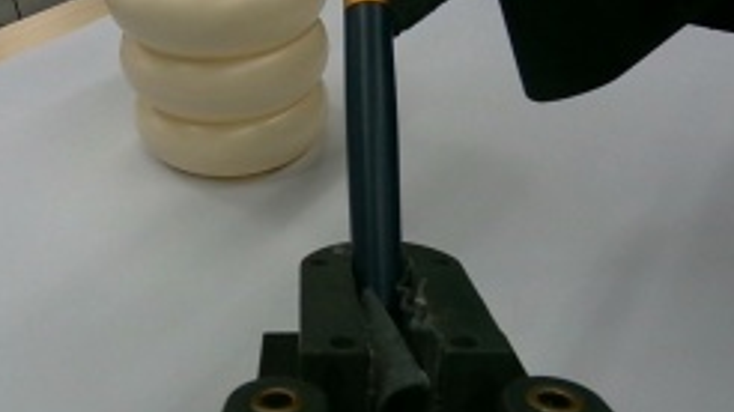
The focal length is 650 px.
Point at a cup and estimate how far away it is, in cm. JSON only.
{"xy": [222, 40], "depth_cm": 26.9}
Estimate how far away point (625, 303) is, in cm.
26.8
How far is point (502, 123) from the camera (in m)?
0.369
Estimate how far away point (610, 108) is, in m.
0.383
